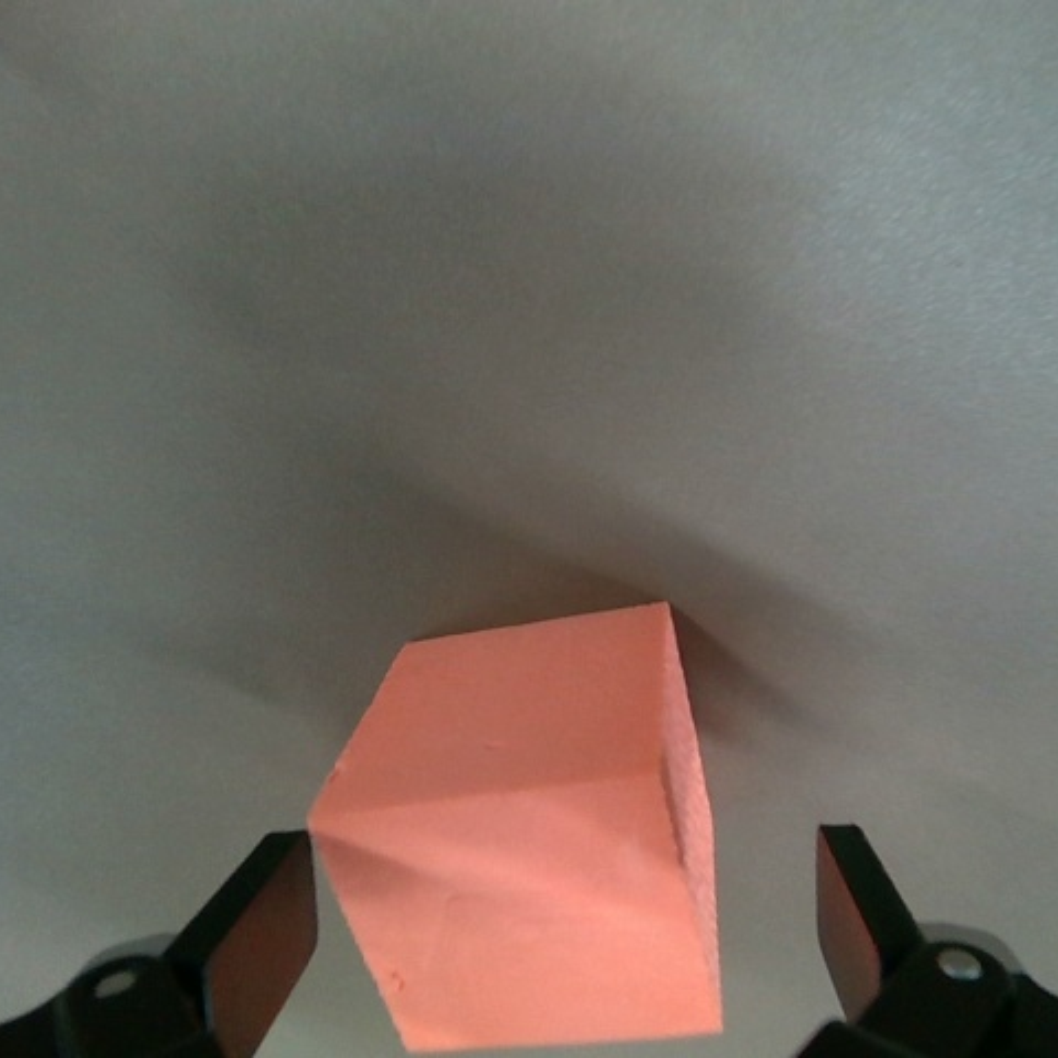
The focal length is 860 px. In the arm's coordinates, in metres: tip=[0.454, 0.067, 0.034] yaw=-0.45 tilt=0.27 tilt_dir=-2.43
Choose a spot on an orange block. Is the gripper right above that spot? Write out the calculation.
Orange block: at (527, 849)
Spot straight below the gripper: (565, 842)
Offset right in the image ≈ -0.003 m
Offset up in the image ≈ 0.016 m
Image right, in the arm's axes = (cos(yaw), sin(yaw)) = (cos(-0.45), sin(-0.45)) = (0.900, -0.435)
Image up, in the arm's axes = (-sin(yaw), cos(yaw)) = (0.435, 0.900)
Move = offset right · image right + offset up · image up = -0.003 · (0.900, -0.435) + 0.016 · (0.435, 0.900) = (0.004, 0.016) m
Target = tip + move = (0.454, 0.067) + (0.004, 0.016) = (0.458, 0.083) m
Distance to move = √(0.004² + 0.016²) = 0.016 m
Lined up (within 0.02 m)? 0.016 < 0.02, so yes
